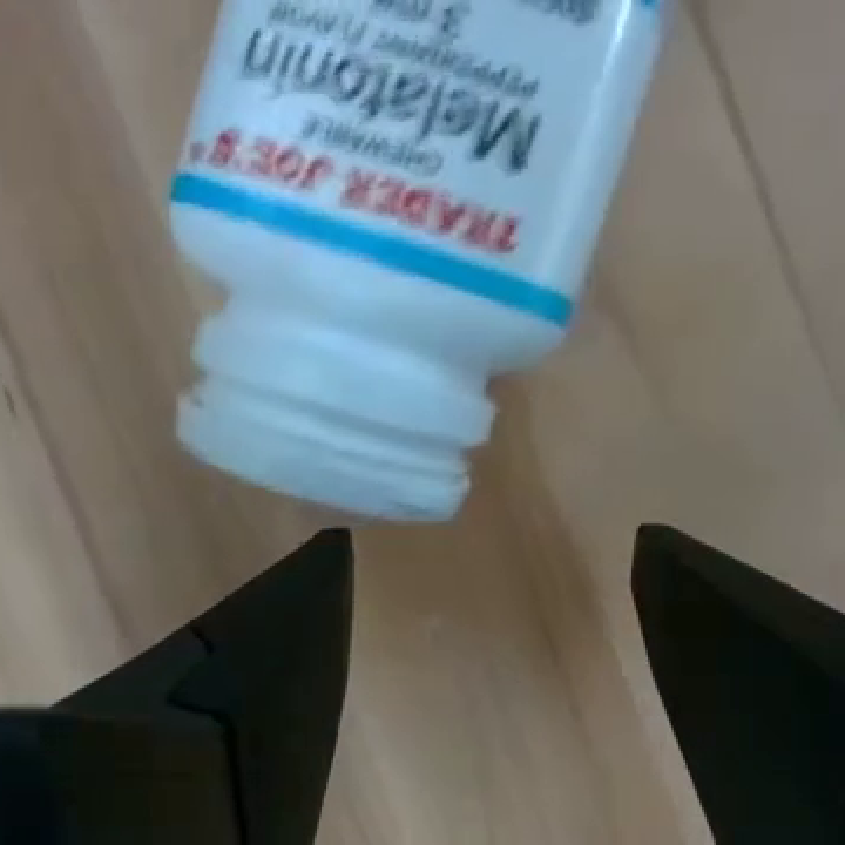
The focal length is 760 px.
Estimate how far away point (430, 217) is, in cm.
7.9
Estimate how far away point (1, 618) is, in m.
0.132
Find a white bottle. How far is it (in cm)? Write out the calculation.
Position in the image: (411, 125)
Edges: (183, 164), (583, 276)
Size in pixels = sqrt((583 - 183)^2 + (276 - 164)^2) = 415 px
Actual size ≈ 4.6 cm
Depth = focal length * actual size / size in pixels = 760 * 4.6 / 415 = 8.4 cm
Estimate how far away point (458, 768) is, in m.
0.124
